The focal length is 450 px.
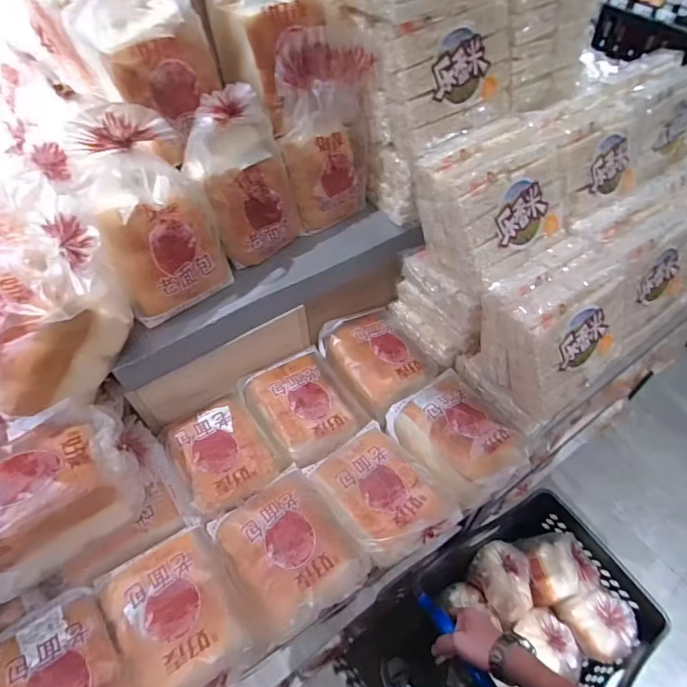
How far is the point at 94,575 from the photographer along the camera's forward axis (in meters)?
0.611

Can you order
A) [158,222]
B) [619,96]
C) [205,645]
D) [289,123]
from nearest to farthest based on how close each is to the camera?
[205,645] < [158,222] < [289,123] < [619,96]

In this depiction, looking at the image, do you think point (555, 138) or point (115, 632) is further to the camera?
point (555, 138)

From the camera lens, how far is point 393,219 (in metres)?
0.804

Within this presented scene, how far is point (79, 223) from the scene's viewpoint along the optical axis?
558 millimetres

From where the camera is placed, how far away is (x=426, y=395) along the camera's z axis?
72.8 cm

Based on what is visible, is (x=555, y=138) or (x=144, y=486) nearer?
(x=144, y=486)

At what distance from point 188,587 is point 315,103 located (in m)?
0.666

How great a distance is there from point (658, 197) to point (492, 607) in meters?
0.909

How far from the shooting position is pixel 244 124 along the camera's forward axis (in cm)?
65.0

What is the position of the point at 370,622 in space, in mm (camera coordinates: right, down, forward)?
(78, 795, 1246)

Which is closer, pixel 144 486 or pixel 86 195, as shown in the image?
pixel 86 195

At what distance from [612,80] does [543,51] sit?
0.178 m

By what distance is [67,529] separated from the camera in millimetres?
547

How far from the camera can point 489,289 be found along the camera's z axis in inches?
25.54

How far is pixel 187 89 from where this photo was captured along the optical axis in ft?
2.005

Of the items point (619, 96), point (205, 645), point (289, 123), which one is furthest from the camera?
point (619, 96)

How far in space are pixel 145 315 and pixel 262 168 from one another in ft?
0.862

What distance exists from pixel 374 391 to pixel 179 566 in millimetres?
382

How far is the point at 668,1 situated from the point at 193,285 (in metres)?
2.584

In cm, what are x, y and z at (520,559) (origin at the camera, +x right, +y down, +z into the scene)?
(40.4, 49.4, 98.1)

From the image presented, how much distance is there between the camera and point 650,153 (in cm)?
81.9

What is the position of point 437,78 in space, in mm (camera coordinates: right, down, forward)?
(136, -376, 655)
